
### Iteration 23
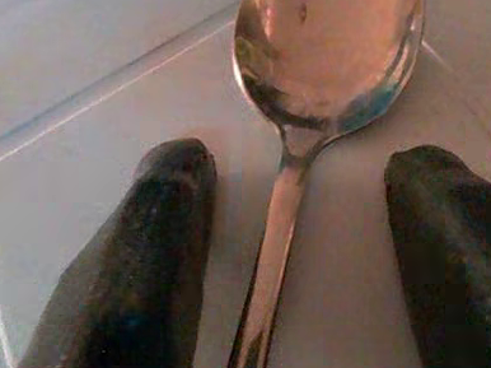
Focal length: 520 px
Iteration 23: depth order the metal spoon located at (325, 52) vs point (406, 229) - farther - the metal spoon located at (325, 52)

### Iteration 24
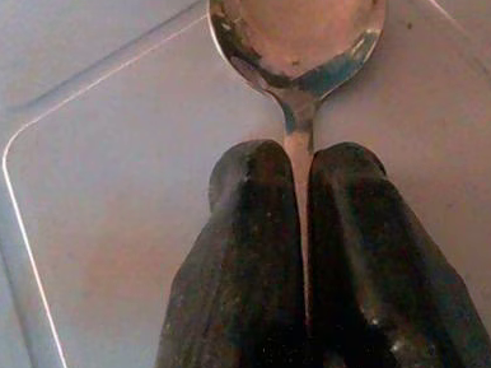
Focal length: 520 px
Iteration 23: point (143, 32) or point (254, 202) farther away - point (143, 32)
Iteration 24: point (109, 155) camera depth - 10.6cm
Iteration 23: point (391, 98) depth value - 11.0cm
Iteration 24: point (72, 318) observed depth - 9.2cm
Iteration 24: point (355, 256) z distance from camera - 6.5cm
